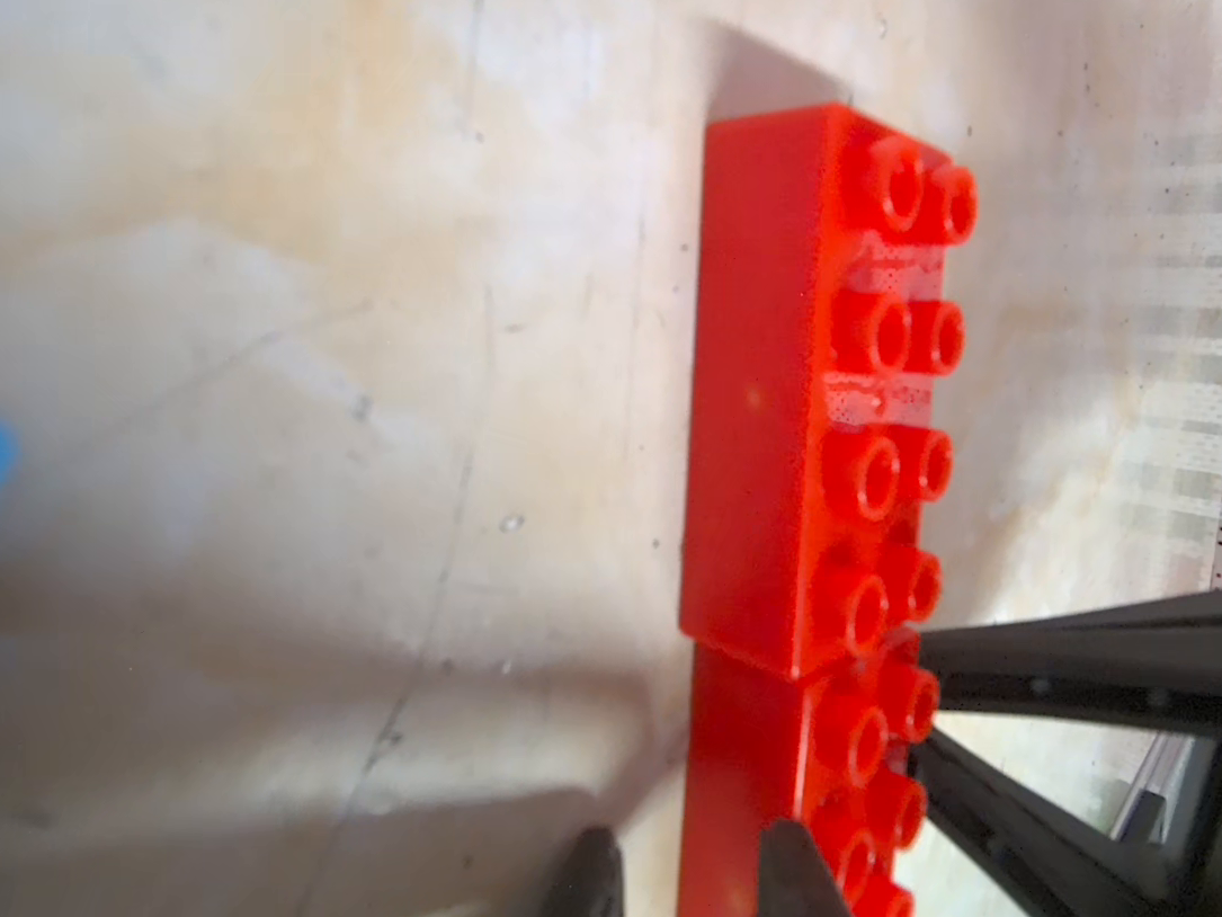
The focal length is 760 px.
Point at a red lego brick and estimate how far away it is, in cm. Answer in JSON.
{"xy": [840, 206], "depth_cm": 8.4}
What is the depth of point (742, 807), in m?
0.098
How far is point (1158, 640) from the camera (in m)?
0.112
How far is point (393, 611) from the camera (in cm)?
7.0
